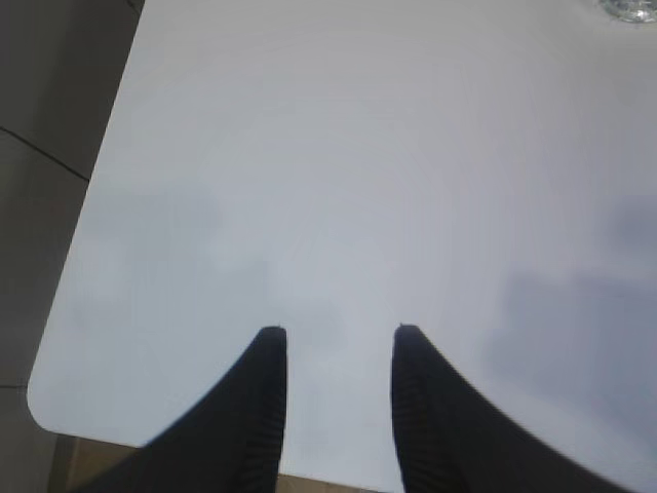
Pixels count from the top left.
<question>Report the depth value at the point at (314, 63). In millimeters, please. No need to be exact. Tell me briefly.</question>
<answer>381 mm from the camera.</answer>
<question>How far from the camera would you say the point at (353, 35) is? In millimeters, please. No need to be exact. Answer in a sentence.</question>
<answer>The camera is 382 mm from the point at (353, 35).</answer>
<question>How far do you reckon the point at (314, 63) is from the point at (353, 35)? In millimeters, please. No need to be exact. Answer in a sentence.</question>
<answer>It comes to 36 mm.</answer>
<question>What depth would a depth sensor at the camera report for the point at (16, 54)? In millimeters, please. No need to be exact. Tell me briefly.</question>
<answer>About 733 mm.</answer>
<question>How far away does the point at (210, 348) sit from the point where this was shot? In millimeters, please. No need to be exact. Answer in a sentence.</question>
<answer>I'd estimate 325 mm.</answer>
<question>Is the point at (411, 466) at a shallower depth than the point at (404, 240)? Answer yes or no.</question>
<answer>Yes</answer>
